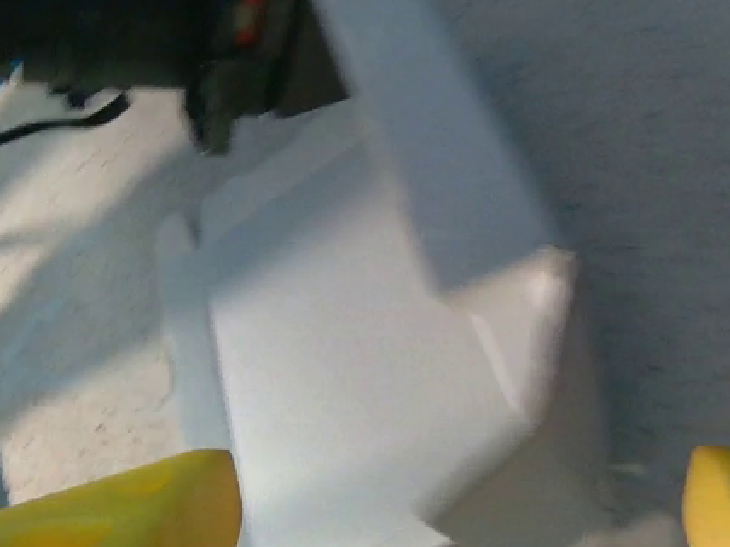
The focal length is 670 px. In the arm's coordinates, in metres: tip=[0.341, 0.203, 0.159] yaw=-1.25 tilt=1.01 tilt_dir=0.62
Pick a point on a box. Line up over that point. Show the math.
Box: pixel (347, 399)
Spot straight below the gripper: (660, 540)
Gap right in the picture ≈ -0.126 m
Gap up in the picture ≈ 0.060 m
Picture right, in the arm's axes = (cos(yaw), sin(yaw)) = (cos(-1.25), sin(-1.25)) = (0.315, -0.949)
Picture up, in the arm's axes = (-sin(yaw), cos(yaw)) = (0.949, 0.315)
Move = gap right · picture right + gap up · picture up = -0.126 · (0.315, -0.949) + 0.060 · (0.949, 0.315) = (0.017, 0.138) m
Goal = tip + move = (0.341, 0.203) + (0.017, 0.138) = (0.358, 0.341) m
Length of the move = √(0.017² + 0.138²) = 0.139 m
Lined up before moving (within 0.02 m)? 0.139 ≥ 0.02, so no
